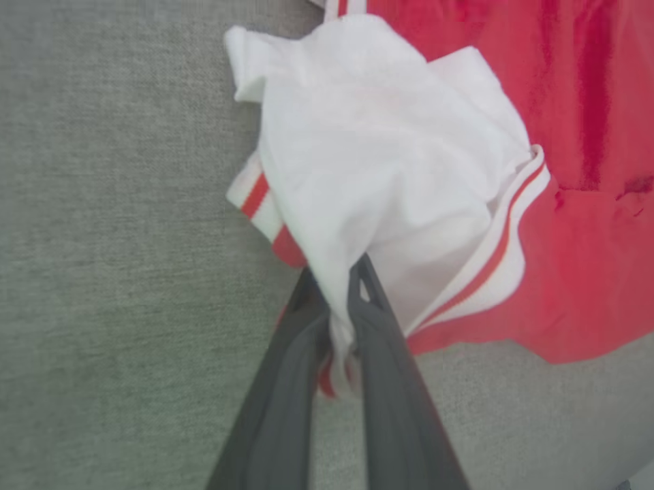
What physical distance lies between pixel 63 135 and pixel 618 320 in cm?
28.6

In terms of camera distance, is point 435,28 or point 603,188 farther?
point 603,188

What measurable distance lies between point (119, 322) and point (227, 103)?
8.6cm

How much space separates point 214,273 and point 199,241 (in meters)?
0.01

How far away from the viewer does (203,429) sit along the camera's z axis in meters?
0.12

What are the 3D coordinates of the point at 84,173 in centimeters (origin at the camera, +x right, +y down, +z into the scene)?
(-8.1, -2.4, 11.5)

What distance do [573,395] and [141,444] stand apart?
21.6cm

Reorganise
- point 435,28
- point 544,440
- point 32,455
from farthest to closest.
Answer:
1. point 544,440
2. point 435,28
3. point 32,455

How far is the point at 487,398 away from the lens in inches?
6.37

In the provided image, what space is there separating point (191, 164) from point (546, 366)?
20.0cm

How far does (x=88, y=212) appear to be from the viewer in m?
0.12

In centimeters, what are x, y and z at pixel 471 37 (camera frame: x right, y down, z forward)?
(7.2, -10.4, 15.6)

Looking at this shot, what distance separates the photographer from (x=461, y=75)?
0.13m

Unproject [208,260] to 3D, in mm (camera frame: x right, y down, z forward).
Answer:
(-42, 5, 124)

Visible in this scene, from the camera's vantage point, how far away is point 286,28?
0.14 m

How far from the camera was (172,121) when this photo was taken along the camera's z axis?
0.12 meters

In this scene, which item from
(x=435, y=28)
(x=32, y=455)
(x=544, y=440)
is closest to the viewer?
(x=32, y=455)

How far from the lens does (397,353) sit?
69mm

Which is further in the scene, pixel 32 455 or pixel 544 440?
pixel 544 440

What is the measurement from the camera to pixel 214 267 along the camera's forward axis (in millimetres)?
125

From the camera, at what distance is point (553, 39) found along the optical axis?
16.9 cm

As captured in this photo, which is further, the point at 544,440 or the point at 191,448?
the point at 544,440

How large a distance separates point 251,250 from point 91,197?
0.06 m
